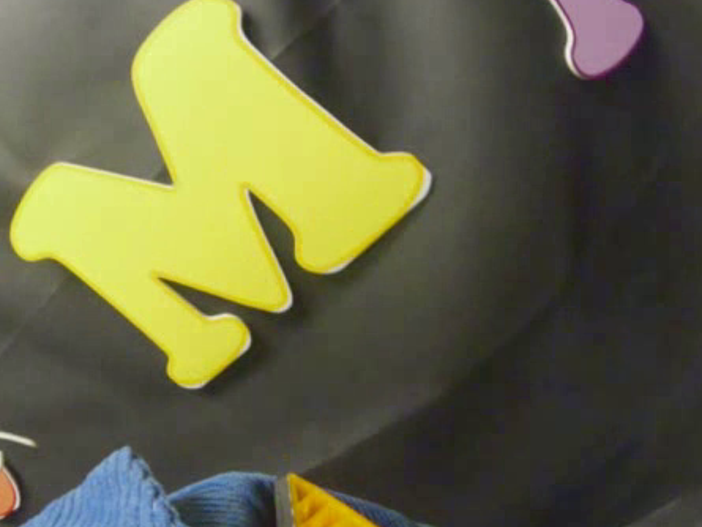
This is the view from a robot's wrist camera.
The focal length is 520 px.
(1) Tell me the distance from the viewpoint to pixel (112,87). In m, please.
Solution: Somewhere near 0.404 m.
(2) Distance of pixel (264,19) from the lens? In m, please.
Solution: I'd say 0.389 m.
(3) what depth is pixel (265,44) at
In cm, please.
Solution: It's 39.5 cm away.
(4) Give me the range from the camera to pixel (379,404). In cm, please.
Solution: Depth: 51.9 cm.
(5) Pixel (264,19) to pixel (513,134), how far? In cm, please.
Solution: Estimated: 24.5 cm.
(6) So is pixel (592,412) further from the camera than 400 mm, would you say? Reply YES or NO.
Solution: YES.
